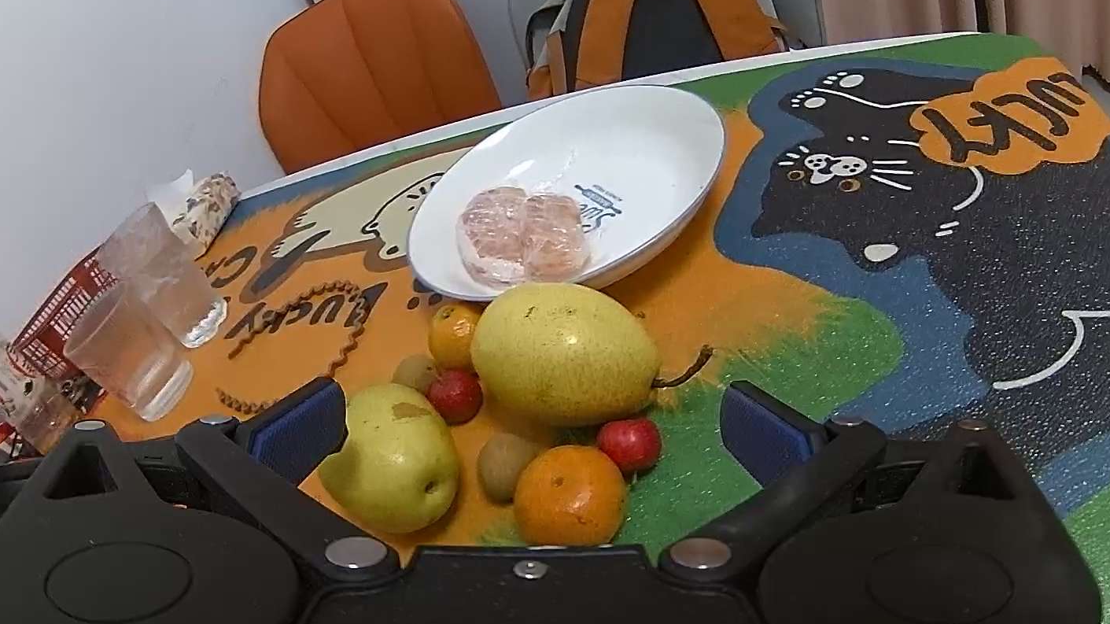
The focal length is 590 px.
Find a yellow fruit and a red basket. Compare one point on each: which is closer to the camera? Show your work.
Yellow fruit: at (558, 353), depth ~ 22.7 cm
Red basket: at (42, 342), depth ~ 52.3 cm
Compare the depths: 22.7 < 52.3
Answer: yellow fruit
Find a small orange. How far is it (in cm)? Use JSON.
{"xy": [572, 495], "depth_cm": 19.3}
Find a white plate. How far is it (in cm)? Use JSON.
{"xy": [637, 154], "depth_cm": 39.4}
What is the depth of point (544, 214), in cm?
34.6
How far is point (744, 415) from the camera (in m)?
0.12
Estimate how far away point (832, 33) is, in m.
1.36
